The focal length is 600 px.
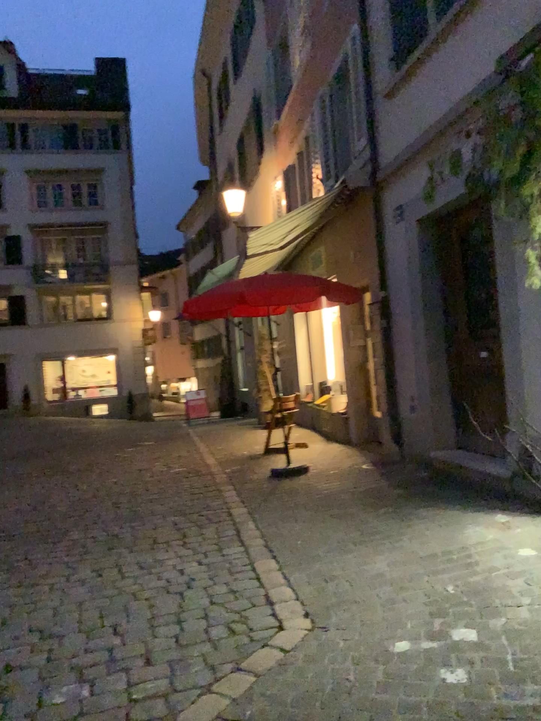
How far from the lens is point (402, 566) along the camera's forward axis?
338 cm

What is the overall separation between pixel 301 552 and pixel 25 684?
5.85ft

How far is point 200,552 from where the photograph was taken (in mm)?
4055

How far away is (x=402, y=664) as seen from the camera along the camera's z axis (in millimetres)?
2400

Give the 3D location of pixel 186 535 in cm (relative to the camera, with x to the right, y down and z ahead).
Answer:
(-62, 135, 444)

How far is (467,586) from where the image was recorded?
3.02 metres

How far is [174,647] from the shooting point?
2762mm

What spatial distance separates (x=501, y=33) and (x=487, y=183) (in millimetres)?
1179

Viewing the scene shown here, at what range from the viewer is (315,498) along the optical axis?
197 inches

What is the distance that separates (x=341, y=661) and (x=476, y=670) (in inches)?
21.0

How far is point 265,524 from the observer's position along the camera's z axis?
4.48 meters

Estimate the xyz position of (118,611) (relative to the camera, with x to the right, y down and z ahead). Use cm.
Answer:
(-81, 139, 322)

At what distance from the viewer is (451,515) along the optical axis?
162 inches

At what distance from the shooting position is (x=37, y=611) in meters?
3.29

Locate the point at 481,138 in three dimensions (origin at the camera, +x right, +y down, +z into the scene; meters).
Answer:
(1.36, -1.37, 3.83)
